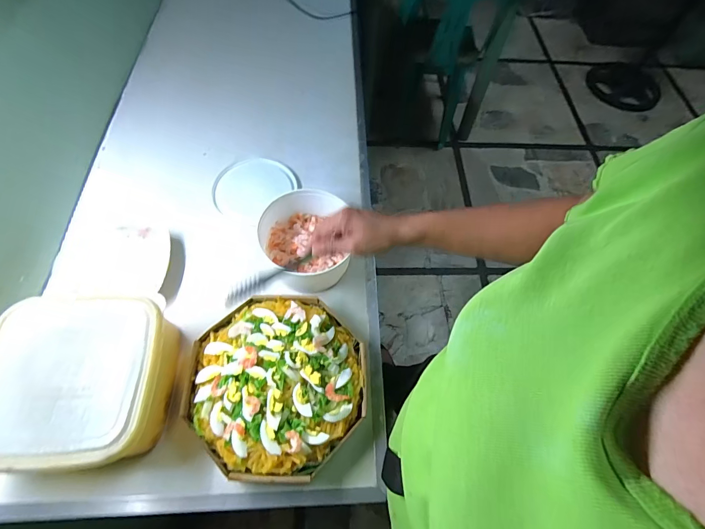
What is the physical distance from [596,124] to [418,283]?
4.318 feet

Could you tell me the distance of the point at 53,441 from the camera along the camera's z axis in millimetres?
411

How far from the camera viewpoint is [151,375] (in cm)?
45.9

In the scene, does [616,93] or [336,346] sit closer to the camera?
[336,346]

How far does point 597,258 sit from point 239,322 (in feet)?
1.557

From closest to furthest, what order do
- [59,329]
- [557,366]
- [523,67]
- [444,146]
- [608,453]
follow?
[608,453]
[557,366]
[59,329]
[444,146]
[523,67]

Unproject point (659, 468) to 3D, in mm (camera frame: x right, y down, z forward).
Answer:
(131, 87, 151)

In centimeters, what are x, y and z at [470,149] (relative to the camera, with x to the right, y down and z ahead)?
(56.5, -55.1, 169.8)

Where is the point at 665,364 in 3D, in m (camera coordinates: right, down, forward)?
(0.139, 0.045, 0.158)

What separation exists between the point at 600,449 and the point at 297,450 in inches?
15.59

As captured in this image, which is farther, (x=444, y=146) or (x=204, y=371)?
(x=444, y=146)

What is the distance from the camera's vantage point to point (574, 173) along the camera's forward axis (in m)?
1.623

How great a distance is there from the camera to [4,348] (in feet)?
1.475

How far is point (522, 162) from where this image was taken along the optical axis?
1.668 metres

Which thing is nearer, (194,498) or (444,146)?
(194,498)

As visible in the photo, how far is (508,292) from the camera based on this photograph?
9.56 inches

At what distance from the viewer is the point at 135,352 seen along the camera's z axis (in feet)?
1.542

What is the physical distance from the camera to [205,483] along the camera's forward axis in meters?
0.487

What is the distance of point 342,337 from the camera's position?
56.0cm

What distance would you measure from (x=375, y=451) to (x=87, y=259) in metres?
0.650

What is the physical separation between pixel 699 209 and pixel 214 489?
577 mm

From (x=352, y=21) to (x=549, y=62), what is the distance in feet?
4.836

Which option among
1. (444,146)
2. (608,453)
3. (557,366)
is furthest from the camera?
(444,146)
